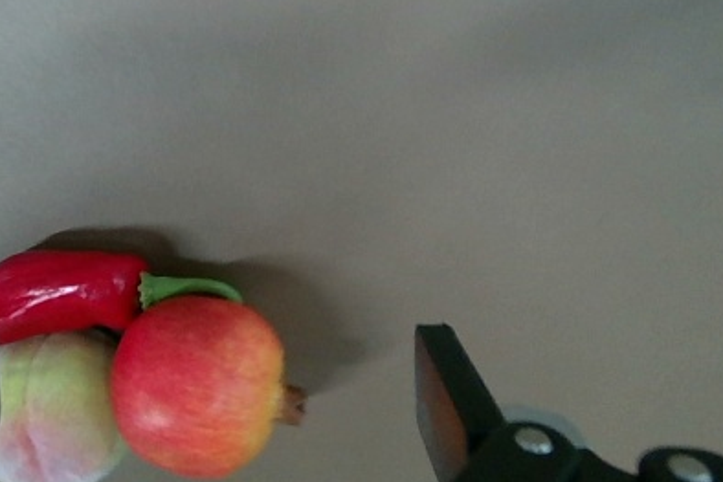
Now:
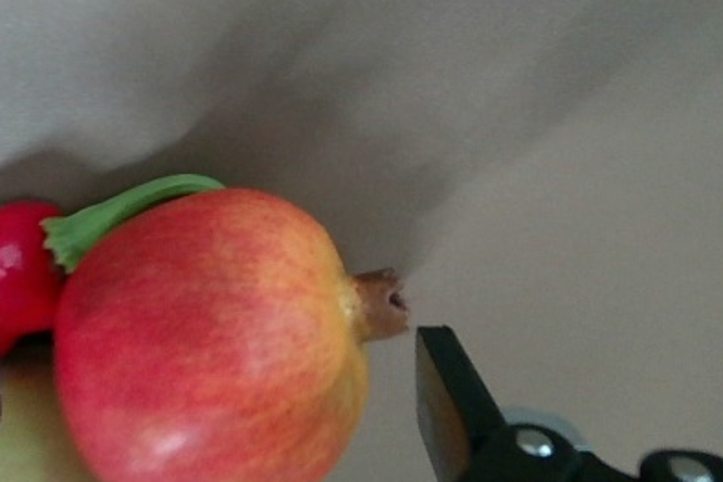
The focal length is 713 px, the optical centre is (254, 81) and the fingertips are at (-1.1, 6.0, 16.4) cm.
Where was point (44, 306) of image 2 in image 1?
[124, 320]
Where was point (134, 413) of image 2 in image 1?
[153, 399]
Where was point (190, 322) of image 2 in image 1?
[198, 371]
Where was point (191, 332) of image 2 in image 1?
[197, 376]
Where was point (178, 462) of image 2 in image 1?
[163, 433]
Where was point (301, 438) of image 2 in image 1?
[224, 451]
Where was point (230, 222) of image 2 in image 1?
[238, 330]
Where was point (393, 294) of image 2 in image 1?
[301, 404]
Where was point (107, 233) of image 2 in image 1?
[173, 297]
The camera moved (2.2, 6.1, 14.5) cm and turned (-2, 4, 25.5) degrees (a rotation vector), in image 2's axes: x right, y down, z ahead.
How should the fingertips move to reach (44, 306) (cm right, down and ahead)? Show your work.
Match in image 1: (124, 320)
Lens distortion: small
Corrected for the turn = (124, 320) rotated by (2, -4, -25.5) degrees = (186, 339)
Disparity in x = 186 - 44 = 142 px
Pixels from centre = 186 - 254 = -68 px
Depth = (focal length * move right - pixels from centre * move ahead) / disparity = (713 * 2.2 - (-68) * 14.5) / 142 = (1568.6 - (-986)) / 142 = 2554.6 / 142 = 18.0 cm
Right of the camera = (x - centre x) * depth / focal length = (44 - 254) * 18.0 / 713 = -5.3 cm
Down from the camera = (y - centre y) * depth / focal length = (306 - 81) * 18.0 / 713 = 5.7 cm
From the fingertips = (right, down, depth) - fingertips = (-5.3, 5.7, 18.0) - (-1.1, 6.0, 16.4) = (-4.2, -0.3, 1.6) cm
Would the fingertips close on that exact spot? no
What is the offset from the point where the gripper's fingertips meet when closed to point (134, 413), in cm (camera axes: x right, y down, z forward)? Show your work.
Match in image 1: (153, 399)
Lens distortion: small
Corrected for the turn = (153, 399) rotated by (2, -4, -25.5) degrees = (246, 395)
Disparity in x = 246 - 134 = 112 px
Pixels from centre = 246 - 254 = -8 px
Depth = (focal length * move right - pixels from centre * move ahead) / disparity = (713 * 2.2 - (-8) * 14.5) / 112 = (1568.6 - (-116)) / 112 = 1684.6 / 112 = 15.0 cm
Right of the camera = (x - centre x) * depth / focal length = (134 - 254) * 15.0 / 713 = -2.5 cm
Down from the camera = (y - centre y) * depth / focal length = (413 - 81) * 15.0 / 713 = 7.0 cm
From the fingertips = (right, down, depth) - fingertips = (-2.5, 7.0, 15.0) - (-1.1, 6.0, 16.4) = (-1.4, 1.0, -1.4) cm
Would the fingertips close on that exact spot? yes
